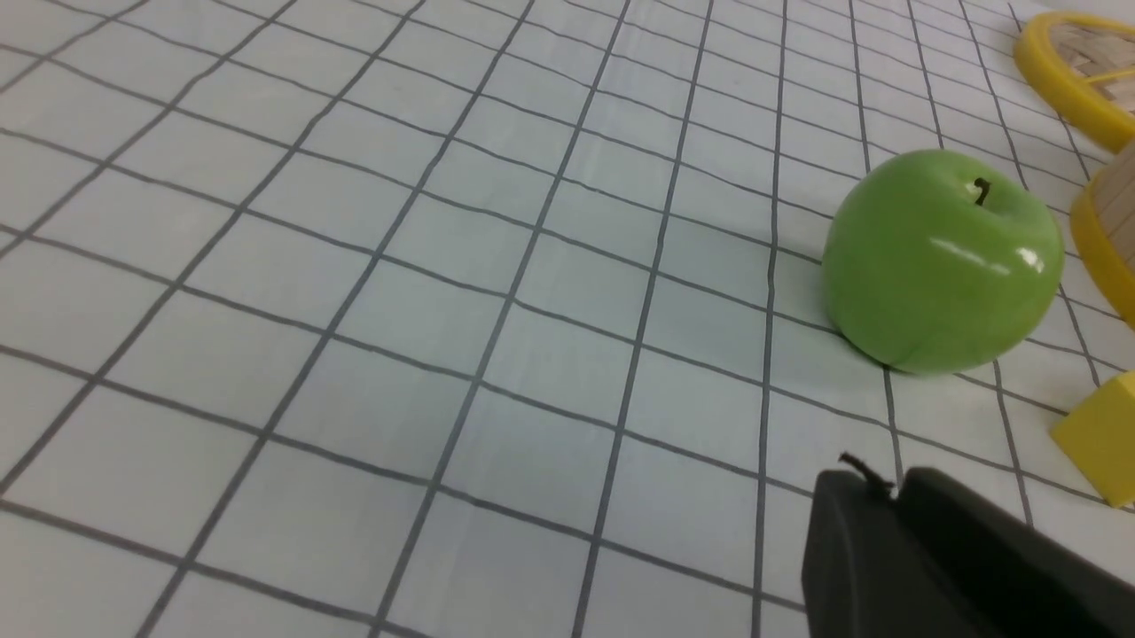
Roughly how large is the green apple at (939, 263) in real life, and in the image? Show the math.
Actual size ≈ 7.6 cm
Opposite edges: (885, 363), (992, 169)
Apparent size = √((992 - 885)² + (363 - 169)²) = 222 px
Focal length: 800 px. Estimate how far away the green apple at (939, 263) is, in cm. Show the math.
Distance from the camera = focal length × actual size / apparent size = 800 × 7.6 / 222 = 27.4 cm
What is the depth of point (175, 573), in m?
0.189
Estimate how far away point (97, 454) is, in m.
0.203
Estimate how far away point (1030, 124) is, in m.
0.488
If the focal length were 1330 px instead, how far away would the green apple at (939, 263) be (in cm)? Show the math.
Distance from the camera = focal length × actual size / apparent size = 1330 × 7.6 / 222 = 45.5 cm
